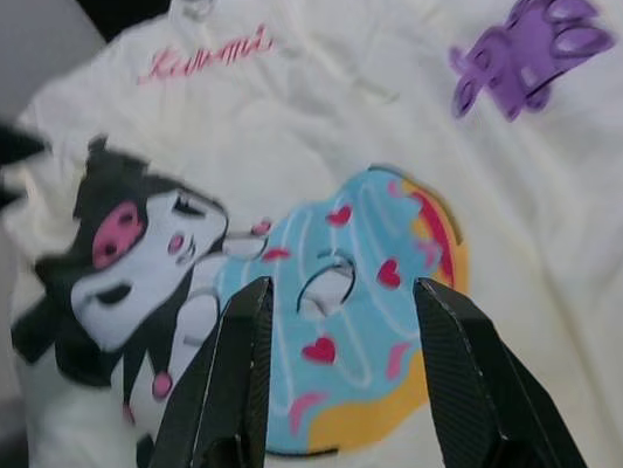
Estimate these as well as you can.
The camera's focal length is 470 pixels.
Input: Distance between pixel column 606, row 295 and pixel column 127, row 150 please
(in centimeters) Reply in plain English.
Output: The distance from pixel column 606, row 295 to pixel column 127, row 150 is 31.4 cm.
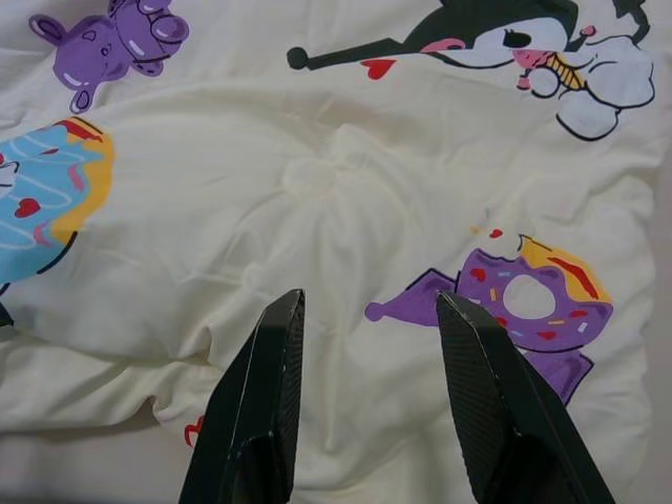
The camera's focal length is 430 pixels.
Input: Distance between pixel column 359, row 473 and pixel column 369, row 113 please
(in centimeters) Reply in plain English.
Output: The distance from pixel column 359, row 473 to pixel column 369, row 113 is 23.4 cm.
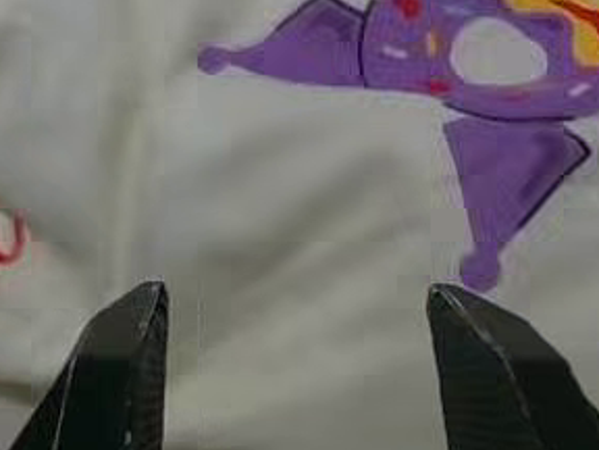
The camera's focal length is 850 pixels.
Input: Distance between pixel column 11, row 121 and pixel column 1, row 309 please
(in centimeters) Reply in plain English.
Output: The distance from pixel column 11, row 121 to pixel column 1, row 309 is 6.6 cm.
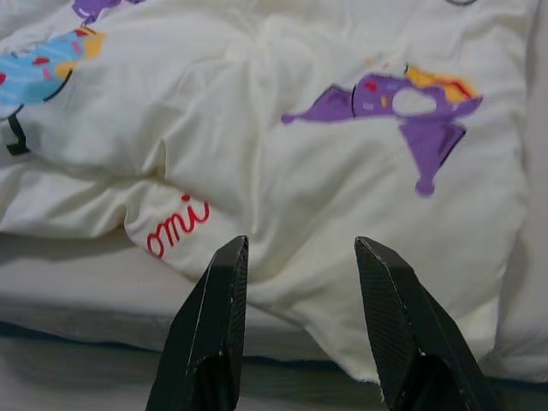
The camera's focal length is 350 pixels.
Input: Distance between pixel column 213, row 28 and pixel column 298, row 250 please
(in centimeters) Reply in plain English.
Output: The distance from pixel column 213, row 28 to pixel column 298, row 250 is 21.9 cm.
